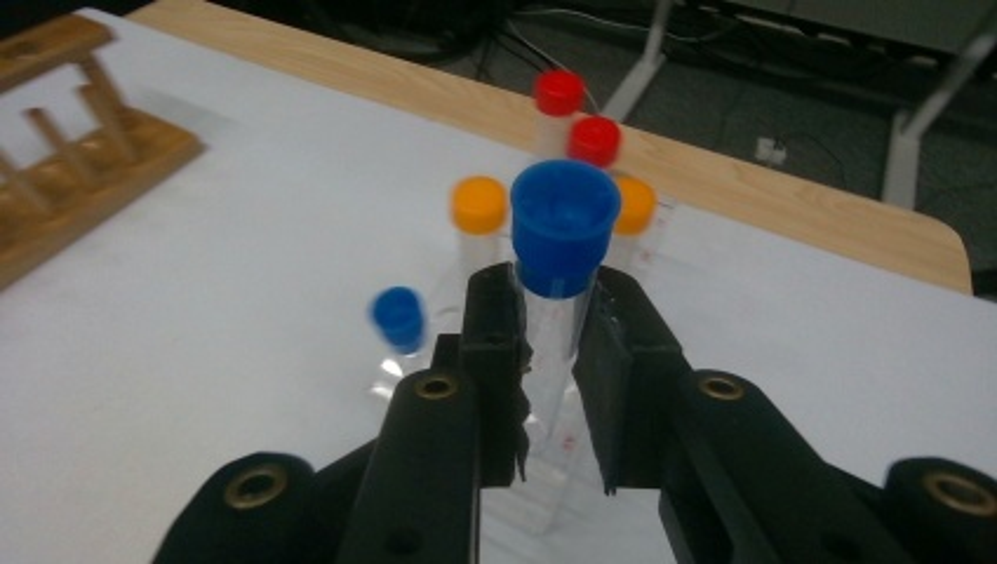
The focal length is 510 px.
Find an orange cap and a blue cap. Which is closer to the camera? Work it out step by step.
Orange cap: at (478, 200), depth ≈ 18.0 cm
Blue cap: at (565, 193), depth ≈ 7.5 cm
Compare the depths: 7.5 < 18.0
Answer: blue cap
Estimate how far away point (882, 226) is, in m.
0.375
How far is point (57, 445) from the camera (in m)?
0.243
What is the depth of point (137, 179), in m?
0.341
